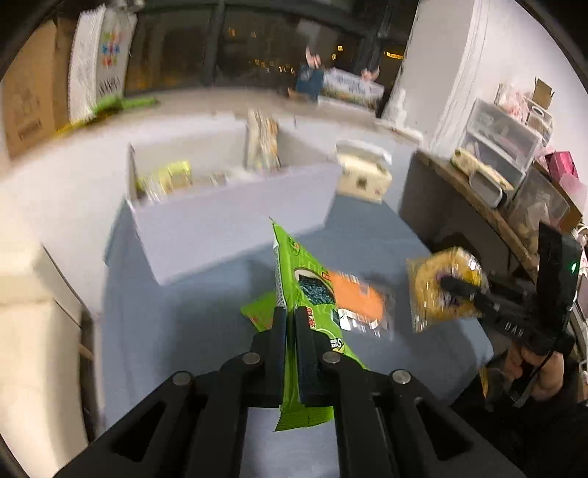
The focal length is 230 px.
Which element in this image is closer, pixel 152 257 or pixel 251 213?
pixel 152 257

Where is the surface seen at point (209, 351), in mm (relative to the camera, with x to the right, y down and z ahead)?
(-84, 101, 210)

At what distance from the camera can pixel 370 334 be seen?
0.259 meters

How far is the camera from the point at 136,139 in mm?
339

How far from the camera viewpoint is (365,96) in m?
0.725

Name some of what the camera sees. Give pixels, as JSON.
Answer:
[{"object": "green seaweed packet", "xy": [312, 291]}]

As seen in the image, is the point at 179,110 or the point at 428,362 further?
the point at 179,110

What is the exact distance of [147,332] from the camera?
205 millimetres

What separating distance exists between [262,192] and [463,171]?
0.777 metres

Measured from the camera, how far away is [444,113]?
1.771 ft

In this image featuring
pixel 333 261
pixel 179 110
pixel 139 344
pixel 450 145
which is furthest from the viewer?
pixel 450 145

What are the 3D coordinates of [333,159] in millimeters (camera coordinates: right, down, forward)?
(67, -144, 318)

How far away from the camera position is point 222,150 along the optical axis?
0.377m

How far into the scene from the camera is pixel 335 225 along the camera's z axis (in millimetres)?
400

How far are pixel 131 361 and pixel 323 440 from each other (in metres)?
0.214

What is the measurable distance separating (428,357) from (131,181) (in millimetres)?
455

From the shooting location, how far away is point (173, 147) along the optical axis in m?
0.316

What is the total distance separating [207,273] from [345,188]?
342 mm
